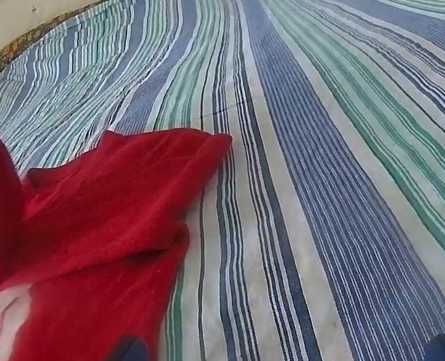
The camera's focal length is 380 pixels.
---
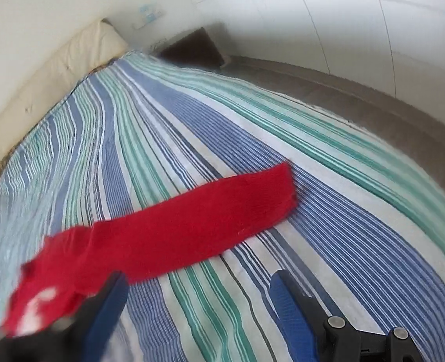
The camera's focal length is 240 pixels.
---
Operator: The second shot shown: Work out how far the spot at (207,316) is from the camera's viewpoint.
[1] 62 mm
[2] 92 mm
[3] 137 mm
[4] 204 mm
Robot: 4
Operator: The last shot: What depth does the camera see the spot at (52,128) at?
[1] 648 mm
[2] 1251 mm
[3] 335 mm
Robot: 2
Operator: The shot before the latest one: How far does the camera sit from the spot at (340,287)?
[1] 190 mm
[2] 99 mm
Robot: 1
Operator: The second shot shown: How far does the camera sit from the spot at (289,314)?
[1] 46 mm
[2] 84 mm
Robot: 2
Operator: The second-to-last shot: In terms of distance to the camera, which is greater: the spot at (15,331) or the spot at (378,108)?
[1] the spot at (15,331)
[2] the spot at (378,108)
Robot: 2
